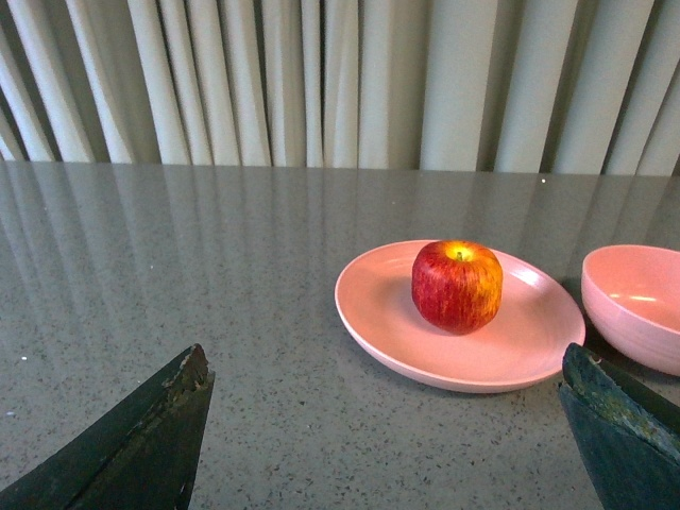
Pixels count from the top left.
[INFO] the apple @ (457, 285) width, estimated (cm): 6.7
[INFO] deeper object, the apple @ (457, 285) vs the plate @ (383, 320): plate
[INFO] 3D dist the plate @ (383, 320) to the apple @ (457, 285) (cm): 7.4
